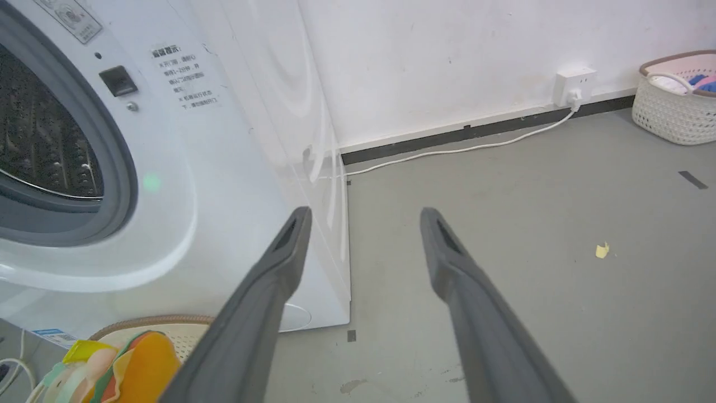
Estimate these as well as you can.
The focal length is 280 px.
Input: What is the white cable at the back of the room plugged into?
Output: The white cable is plugged into the white socket on the wall.
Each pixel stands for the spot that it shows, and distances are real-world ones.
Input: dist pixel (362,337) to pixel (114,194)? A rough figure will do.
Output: 432 mm or so.
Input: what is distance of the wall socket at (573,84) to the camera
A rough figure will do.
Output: Roughly 730 mm.
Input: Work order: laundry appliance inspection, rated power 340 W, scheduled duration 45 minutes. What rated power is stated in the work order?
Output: The work order states a rated power of 340 W.
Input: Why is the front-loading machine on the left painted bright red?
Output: The front-loading machine on the left is not red; its body is white.
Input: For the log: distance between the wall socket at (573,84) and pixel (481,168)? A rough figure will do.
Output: About 343 mm.
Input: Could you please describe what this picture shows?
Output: The picture shows two dark gripper fingers above a grey floor, with a white front-loading washing machine on the left, a basket of colourful items below it, and another basket near a white wall at the upper right.
